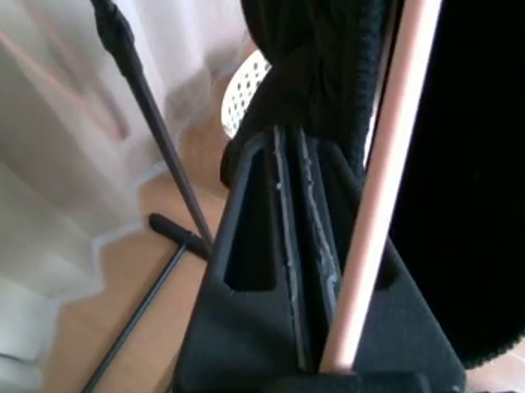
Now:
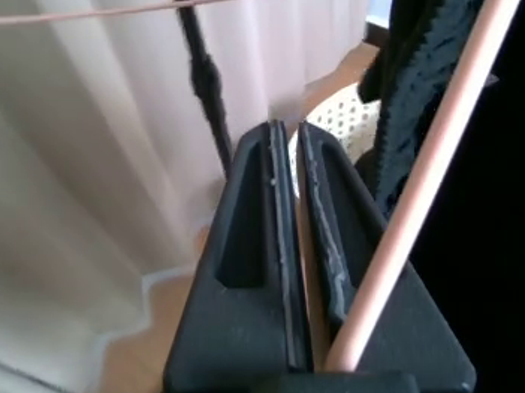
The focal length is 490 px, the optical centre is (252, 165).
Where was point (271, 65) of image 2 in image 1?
[205, 11]
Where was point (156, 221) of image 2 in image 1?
[96, 182]
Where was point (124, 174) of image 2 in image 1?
[54, 136]
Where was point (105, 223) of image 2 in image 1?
[41, 188]
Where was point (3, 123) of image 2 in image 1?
out of view
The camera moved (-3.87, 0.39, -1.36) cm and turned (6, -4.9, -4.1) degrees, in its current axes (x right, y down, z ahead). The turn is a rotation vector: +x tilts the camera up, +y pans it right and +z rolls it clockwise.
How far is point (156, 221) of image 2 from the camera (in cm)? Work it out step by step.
In image 1: (96, 182)
Lens distortion: small
With the camera's turn undone = (96, 182) rotated by (-6, 4.9, 4.1) degrees = (137, 223)
Disparity in x = 137 - 156 = -19 px
Pixels from centre = 137 - 252 = -115 px
Depth = (focal length * move right - pixels from centre * move ahead) / disparity = (490 * (-3.87) - (-115) * (-1.36)) / (-19) = (-1896.3 - 156.4) / (-19) = -2052.7 / (-19) = 108.0 cm
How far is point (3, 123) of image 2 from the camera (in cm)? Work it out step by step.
In image 1: out of view, so can't triangulate
Estimated depth ~ 71.5 cm
